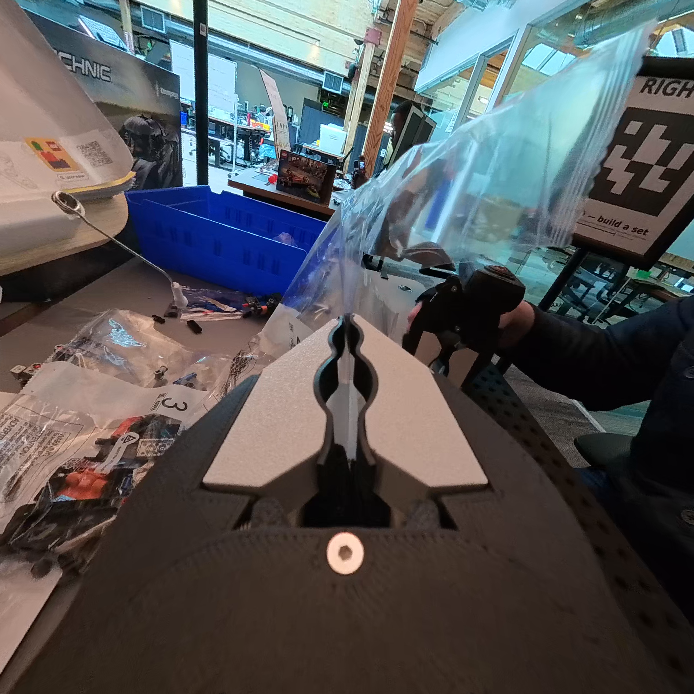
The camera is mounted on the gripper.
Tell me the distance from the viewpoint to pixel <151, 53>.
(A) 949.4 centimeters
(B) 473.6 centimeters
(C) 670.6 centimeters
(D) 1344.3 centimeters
B
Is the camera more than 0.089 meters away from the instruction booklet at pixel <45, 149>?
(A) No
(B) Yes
B
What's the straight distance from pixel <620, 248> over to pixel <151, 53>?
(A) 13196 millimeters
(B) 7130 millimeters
B
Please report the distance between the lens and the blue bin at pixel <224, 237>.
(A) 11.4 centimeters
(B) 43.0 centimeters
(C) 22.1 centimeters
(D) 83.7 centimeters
B
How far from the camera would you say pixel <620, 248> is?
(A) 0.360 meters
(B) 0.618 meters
B
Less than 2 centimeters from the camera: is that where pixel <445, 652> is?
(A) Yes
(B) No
B
